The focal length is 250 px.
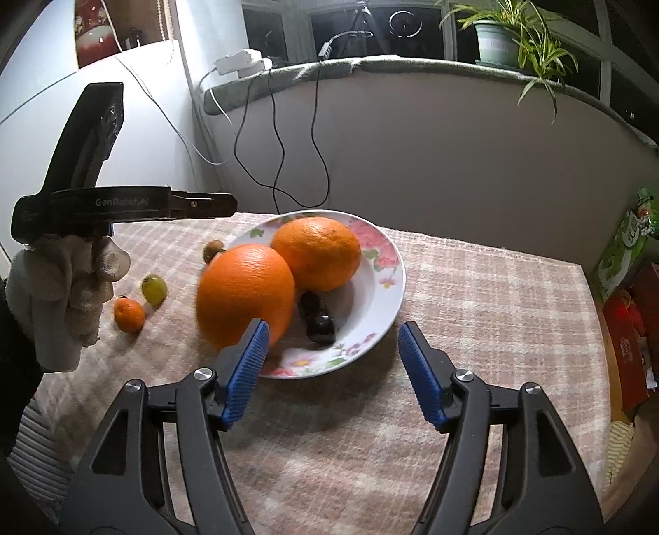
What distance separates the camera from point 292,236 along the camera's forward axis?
0.185 metres

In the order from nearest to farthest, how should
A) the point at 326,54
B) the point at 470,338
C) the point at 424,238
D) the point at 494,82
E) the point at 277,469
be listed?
1. the point at 277,469
2. the point at 470,338
3. the point at 424,238
4. the point at 494,82
5. the point at 326,54

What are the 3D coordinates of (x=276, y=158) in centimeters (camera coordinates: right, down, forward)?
(-13.3, -24.5, 57.4)

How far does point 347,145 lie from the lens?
510 mm

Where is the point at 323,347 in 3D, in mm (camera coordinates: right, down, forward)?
(-5, 61, 171)

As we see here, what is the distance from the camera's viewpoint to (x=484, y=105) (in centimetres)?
34.5

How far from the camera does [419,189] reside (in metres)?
0.526

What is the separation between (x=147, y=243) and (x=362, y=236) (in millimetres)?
347

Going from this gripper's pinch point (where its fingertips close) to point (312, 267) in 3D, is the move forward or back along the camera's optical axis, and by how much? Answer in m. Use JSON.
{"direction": "forward", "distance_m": 0.050}

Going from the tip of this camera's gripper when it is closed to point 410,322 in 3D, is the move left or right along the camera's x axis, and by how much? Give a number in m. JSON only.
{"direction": "right", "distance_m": 0.035}

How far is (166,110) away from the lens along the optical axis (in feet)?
1.542

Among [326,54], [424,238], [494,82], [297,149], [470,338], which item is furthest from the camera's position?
[297,149]

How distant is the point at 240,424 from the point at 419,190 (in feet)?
1.763

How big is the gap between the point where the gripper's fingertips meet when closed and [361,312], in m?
0.067

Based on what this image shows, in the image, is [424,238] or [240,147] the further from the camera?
[240,147]

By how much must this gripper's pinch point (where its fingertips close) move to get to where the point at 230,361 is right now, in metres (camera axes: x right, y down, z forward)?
(-0.038, 0.000, -0.048)

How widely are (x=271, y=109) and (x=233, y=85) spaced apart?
138 millimetres

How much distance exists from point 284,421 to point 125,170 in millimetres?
612

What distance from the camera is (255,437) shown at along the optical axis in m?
0.139

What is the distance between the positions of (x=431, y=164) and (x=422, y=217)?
0.136 meters

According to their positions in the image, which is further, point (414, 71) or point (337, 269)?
point (414, 71)

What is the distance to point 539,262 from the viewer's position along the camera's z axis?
0.703 feet

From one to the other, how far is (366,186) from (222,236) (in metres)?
0.367

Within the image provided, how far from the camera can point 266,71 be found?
446 millimetres

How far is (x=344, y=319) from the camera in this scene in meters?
0.198

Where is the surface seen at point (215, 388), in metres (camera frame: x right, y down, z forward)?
(-0.037, 0.042, 0.068)

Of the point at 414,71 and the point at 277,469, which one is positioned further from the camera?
the point at 414,71
